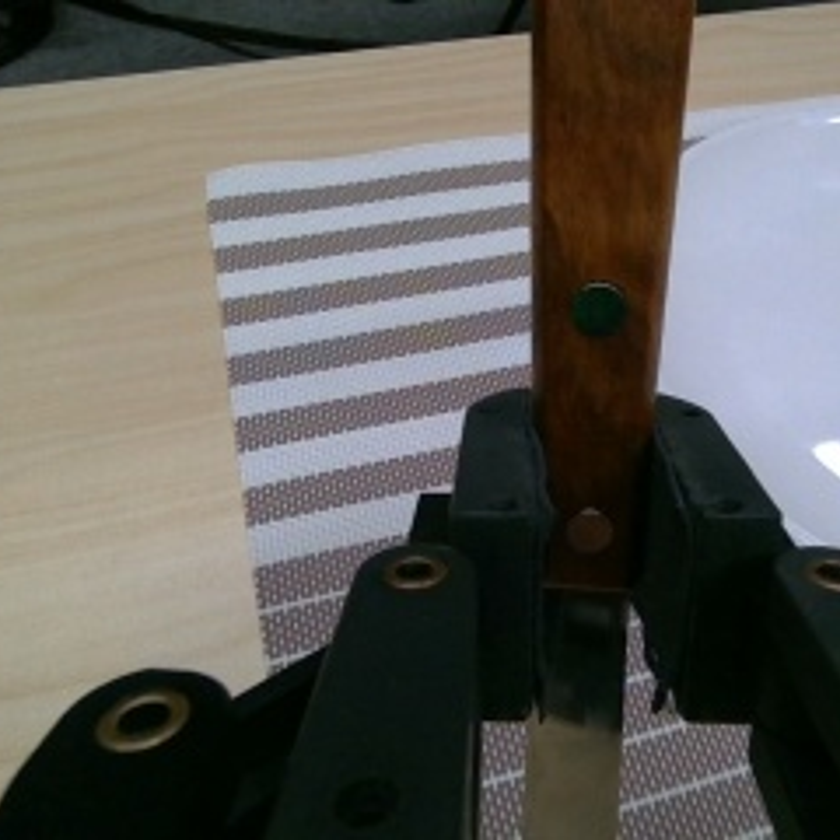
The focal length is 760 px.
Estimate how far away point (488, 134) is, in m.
0.286
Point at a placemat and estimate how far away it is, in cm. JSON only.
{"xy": [369, 246], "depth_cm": 25.1}
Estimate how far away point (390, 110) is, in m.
0.290
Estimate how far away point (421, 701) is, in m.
0.055
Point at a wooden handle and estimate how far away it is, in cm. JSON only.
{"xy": [610, 43], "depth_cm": 7.3}
